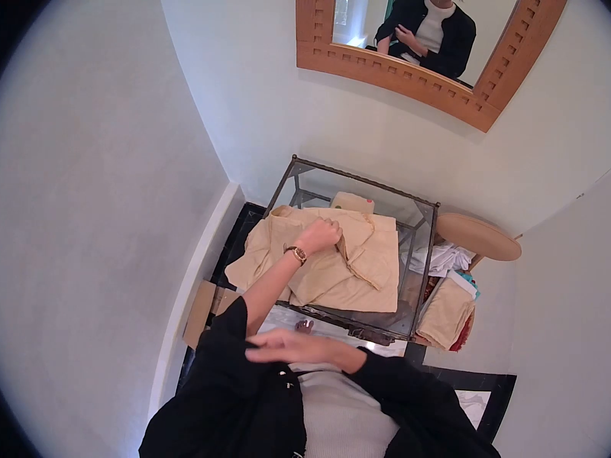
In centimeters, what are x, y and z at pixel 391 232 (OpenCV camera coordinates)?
(27.0, 1.2, 71.1)

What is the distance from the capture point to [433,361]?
1.257 meters

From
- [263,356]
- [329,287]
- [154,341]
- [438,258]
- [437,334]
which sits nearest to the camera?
[263,356]

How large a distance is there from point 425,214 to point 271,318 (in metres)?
1.098

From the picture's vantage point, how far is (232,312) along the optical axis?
352 mm

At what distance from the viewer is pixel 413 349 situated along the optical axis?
1.292 m

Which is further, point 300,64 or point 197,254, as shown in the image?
point 197,254

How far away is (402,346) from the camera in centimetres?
132.8

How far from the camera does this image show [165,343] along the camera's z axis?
103.2 cm

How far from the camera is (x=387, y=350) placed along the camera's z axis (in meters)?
1.308

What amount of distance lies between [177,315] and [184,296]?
0.121m

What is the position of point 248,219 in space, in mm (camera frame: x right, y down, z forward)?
(-421, -74, 1704)

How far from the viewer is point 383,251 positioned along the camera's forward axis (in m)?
0.670

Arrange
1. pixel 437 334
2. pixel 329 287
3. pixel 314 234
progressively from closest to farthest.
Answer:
pixel 314 234
pixel 329 287
pixel 437 334

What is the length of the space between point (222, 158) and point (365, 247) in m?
0.921

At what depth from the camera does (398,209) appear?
39.42 inches

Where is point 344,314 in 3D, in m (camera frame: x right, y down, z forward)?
(0.128, 0.288, 0.752)

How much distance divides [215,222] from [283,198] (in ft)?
1.746

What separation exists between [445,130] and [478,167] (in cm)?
19.2

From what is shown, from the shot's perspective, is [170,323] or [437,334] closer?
[437,334]

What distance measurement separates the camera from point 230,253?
155.7 cm

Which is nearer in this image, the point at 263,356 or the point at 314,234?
the point at 263,356

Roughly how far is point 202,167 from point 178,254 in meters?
0.445
